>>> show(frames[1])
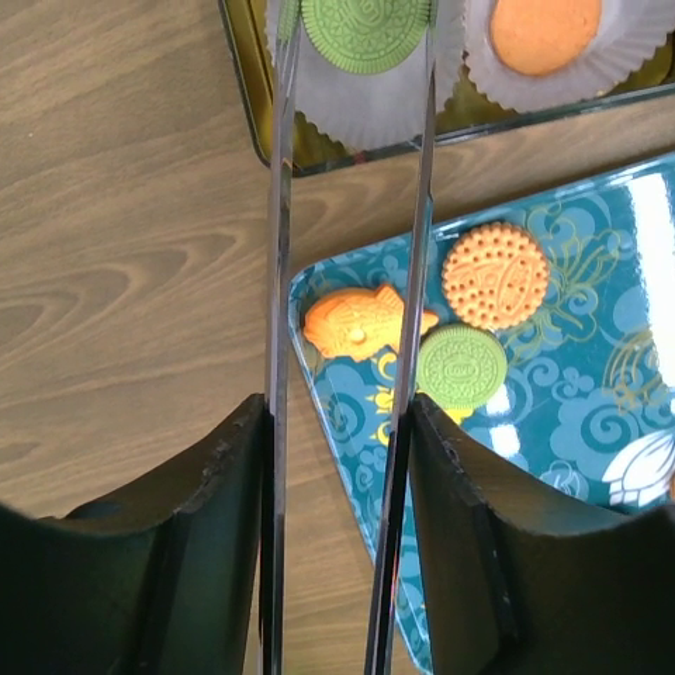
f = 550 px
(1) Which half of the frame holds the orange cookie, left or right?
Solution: Right
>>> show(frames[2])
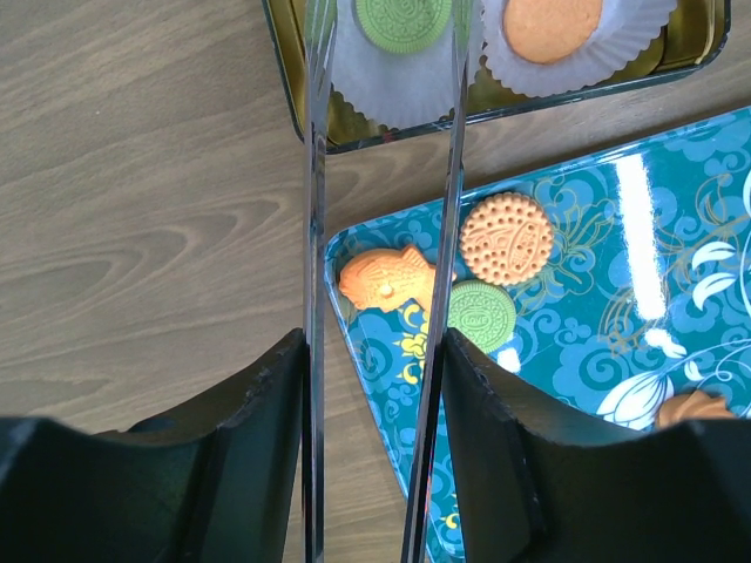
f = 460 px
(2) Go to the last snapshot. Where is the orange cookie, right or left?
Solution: Right
